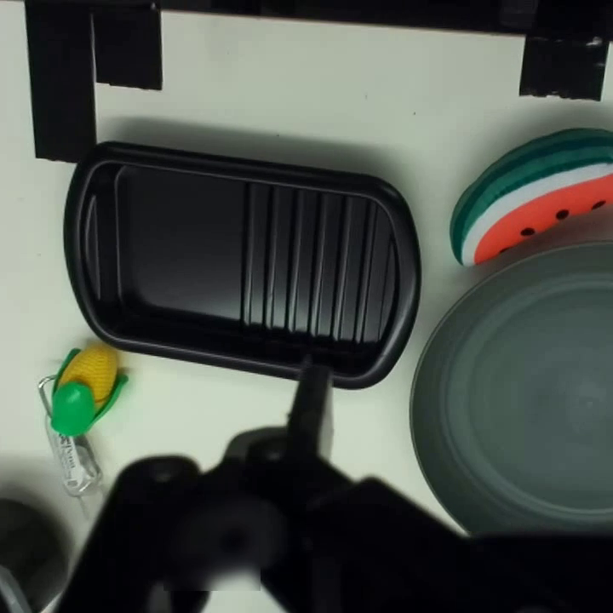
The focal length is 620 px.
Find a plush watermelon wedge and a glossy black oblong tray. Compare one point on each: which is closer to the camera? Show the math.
Plush watermelon wedge: at (558, 197), depth ~ 36.2 cm
Glossy black oblong tray: at (205, 255), depth ~ 46.2 cm
Depths: 36.2 < 46.2
Answer: plush watermelon wedge
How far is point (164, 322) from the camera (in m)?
0.48
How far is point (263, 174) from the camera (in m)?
0.41
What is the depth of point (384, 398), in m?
0.48
